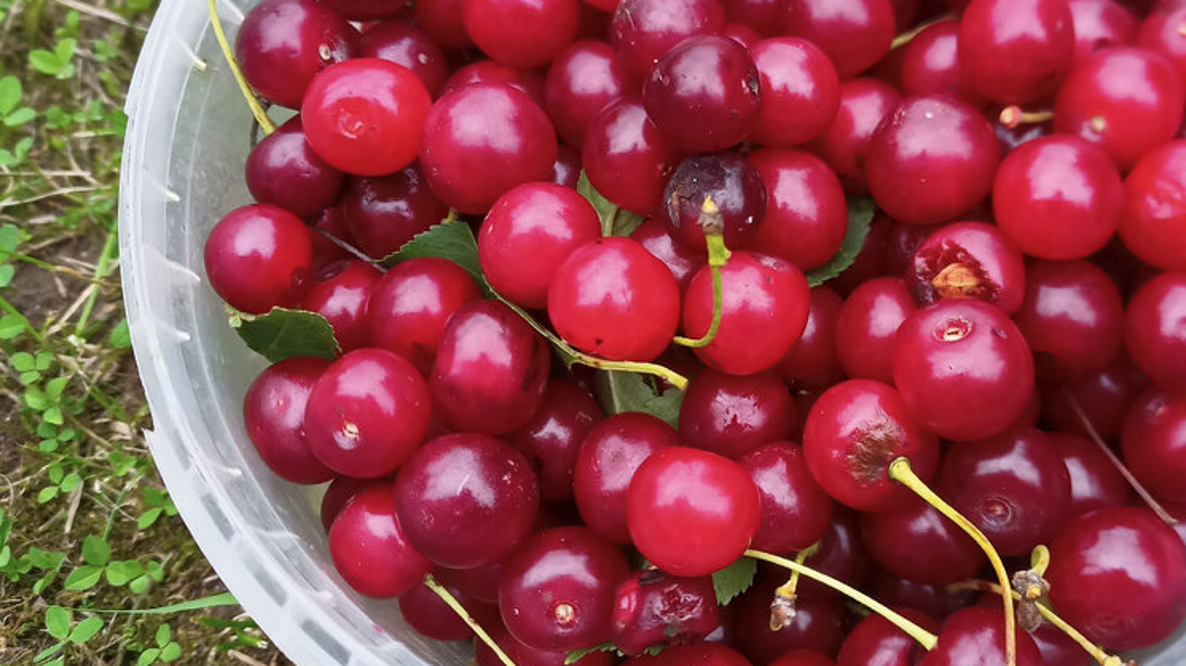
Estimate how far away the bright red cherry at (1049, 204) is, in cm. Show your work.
Endpoints: (992, 196), (1122, 196)
True size ~ 2.1 cm
Size in pixels = 1122 - 992 = 130 px
Focal length ~ 1490 px
Depth = focal length * true size / size in pixels = 1490 * 2.1 / 130 = 24.1 cm
